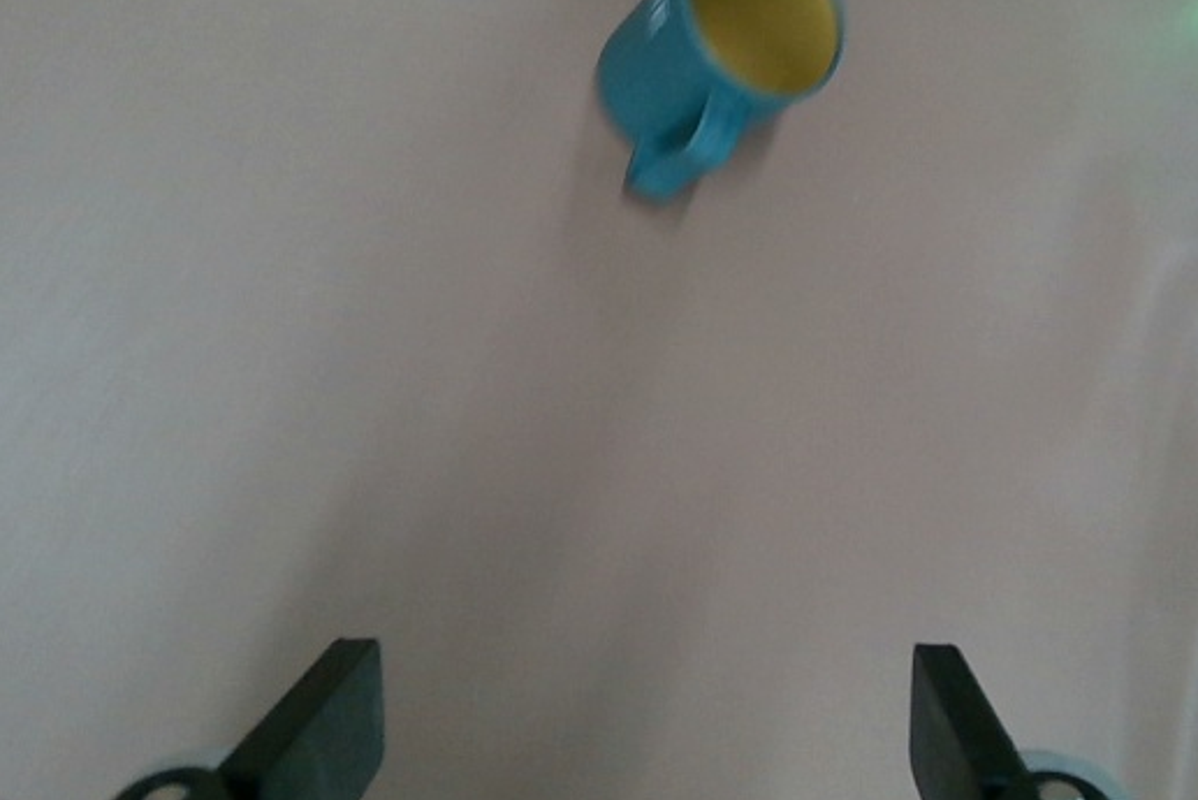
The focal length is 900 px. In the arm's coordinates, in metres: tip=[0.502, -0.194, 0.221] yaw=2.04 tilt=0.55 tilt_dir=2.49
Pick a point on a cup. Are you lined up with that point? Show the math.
Cup: at (677, 75)
Going straight down, the gripper lands at: (410, 547)
Gap right in the image ≈ 0.090 m
Gap up in the image ≈ 0.191 m
Image right, in the arm's axes = (cos(yaw), sin(yaw)) = (cos(2.04), sin(2.04)) = (-0.452, 0.892)
Image up, in the arm's axes = (-sin(yaw), cos(yaw)) = (-0.892, -0.452)
Move = gap right × image right + gap up × image up = 0.090 × (-0.452, 0.892) + 0.191 × (-0.892, -0.452) = (-0.211, -0.006) m
New position = tip + move = (0.502, -0.194) + (-0.211, -0.006) = (0.291, -0.200) m
Distance to move = √((-0.211)² + (-0.006)²) = 0.211 m
Lined up (within 0.02 m)? 0.211 ≥ 0.02, so no
